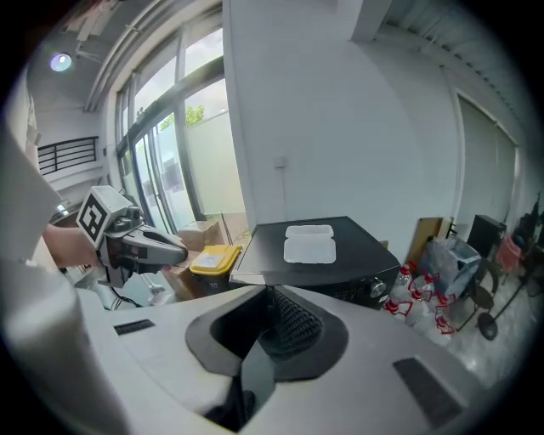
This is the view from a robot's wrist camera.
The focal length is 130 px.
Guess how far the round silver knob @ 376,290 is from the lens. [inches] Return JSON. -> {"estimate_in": 12.6}
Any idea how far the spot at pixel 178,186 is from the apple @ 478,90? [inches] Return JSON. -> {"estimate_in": null}
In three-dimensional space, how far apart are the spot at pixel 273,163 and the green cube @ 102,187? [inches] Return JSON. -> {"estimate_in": null}
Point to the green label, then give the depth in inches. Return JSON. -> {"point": null, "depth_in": null}
